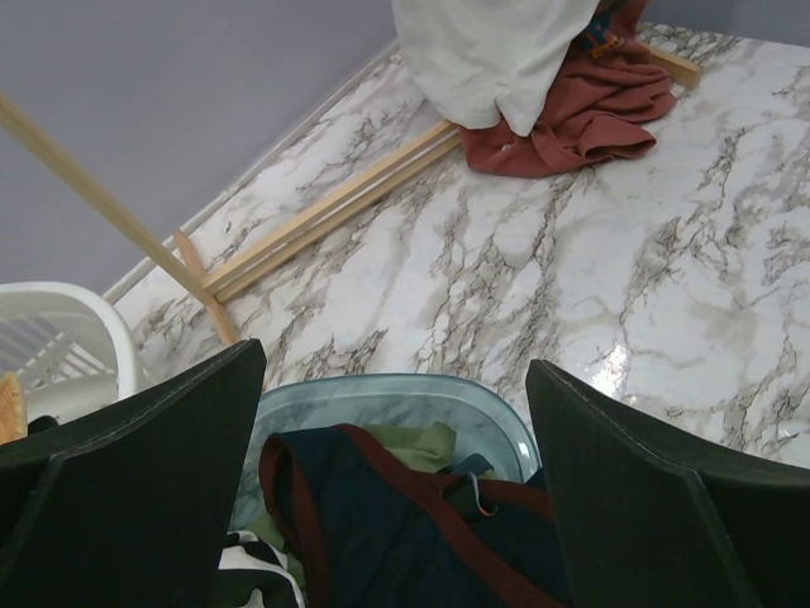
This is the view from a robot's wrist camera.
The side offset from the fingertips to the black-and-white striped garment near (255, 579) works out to 7.6 centimeters to the left.
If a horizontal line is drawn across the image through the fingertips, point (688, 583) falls below it.
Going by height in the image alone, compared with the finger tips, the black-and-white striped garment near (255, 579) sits lower.
